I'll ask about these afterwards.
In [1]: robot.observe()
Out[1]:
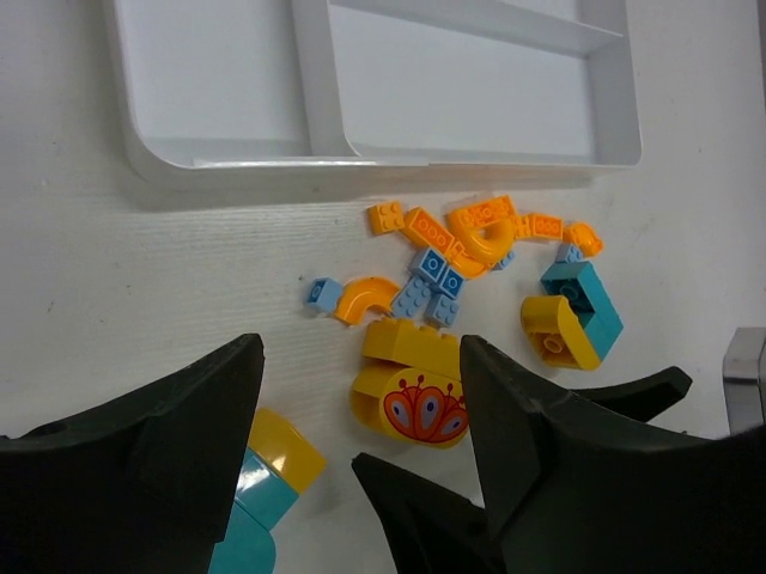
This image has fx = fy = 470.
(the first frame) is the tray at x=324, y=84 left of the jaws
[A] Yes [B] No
[A]
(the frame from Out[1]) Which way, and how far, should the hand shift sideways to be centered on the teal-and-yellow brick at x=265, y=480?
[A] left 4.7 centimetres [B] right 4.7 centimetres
[A]
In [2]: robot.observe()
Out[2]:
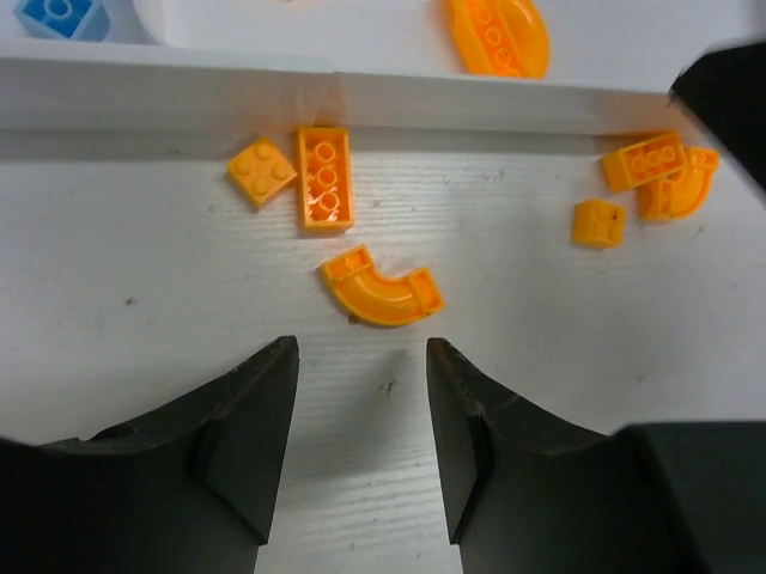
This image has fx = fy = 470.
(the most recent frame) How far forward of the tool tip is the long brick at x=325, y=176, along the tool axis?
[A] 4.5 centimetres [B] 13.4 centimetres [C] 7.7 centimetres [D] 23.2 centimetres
[A]
